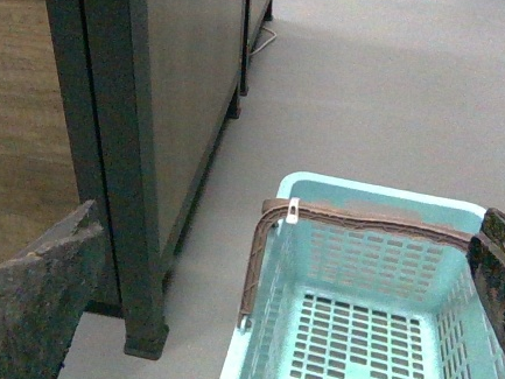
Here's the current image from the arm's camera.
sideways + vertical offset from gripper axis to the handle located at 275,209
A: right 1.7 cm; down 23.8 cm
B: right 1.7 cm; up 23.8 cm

A

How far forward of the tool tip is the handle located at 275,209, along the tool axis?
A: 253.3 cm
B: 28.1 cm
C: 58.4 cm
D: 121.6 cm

B

